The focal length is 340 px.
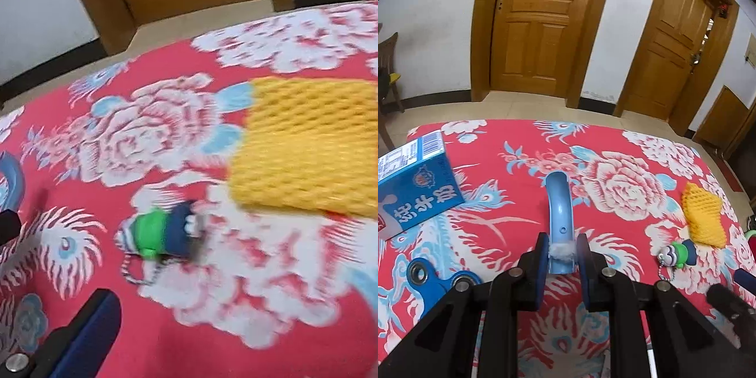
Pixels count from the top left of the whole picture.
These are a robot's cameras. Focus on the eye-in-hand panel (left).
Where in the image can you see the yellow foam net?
(305,144)

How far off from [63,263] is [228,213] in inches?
4.29

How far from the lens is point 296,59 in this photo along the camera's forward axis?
0.241m

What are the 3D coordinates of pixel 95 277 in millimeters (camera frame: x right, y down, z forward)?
(-55, 49, 187)

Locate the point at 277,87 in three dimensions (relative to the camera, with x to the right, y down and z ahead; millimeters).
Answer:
(50, -59, 187)

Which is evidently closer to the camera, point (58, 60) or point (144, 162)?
point (144, 162)

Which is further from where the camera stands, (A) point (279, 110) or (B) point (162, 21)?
(B) point (162, 21)

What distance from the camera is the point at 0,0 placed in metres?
1.446

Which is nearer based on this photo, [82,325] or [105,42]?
[82,325]

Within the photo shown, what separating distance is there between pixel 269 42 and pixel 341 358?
249 mm

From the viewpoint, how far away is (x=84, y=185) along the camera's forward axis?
0.240 meters

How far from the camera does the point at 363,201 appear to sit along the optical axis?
0.462 feet

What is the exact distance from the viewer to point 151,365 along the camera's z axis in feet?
0.472

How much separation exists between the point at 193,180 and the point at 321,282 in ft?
0.317

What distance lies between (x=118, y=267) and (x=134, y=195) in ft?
0.157

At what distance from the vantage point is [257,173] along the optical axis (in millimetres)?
161

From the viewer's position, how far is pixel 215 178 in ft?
0.645

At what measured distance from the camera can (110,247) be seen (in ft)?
0.641
